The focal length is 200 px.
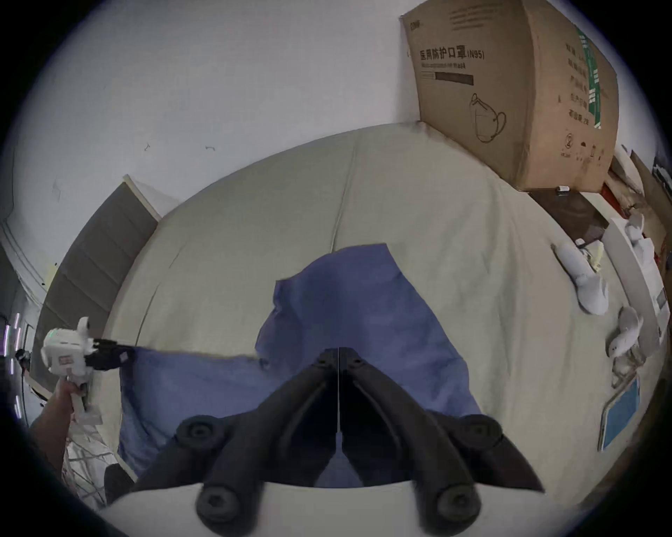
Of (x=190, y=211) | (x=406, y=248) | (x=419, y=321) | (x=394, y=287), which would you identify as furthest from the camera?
(x=190, y=211)

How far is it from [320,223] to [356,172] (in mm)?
187

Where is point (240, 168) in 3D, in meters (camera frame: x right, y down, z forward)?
(-0.450, -0.472, 0.790)

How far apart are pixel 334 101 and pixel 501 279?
0.82 meters

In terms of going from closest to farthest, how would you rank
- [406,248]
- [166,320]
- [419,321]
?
[419,321] < [406,248] < [166,320]

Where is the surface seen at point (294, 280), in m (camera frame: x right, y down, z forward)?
(-0.059, 0.017, 0.278)

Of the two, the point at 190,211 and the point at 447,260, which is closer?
the point at 447,260

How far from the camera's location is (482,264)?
215 millimetres

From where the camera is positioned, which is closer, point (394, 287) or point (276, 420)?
point (276, 420)

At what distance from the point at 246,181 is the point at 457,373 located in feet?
2.53

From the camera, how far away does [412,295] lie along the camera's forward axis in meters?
0.22

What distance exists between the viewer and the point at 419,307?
8.15 inches

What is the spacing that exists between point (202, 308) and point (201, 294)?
0.112 ft

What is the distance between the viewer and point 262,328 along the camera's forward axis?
9.77 inches

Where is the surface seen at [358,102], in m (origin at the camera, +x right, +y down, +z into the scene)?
(0.089, -0.666, 0.610)

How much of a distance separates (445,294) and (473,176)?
306 mm

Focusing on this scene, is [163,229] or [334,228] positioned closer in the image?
[334,228]

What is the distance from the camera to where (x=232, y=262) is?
0.35m

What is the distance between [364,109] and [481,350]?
2.866ft

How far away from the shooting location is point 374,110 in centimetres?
63.7

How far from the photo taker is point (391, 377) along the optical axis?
6.71 inches

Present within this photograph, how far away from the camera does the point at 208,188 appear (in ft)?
2.58

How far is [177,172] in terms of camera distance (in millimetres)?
728
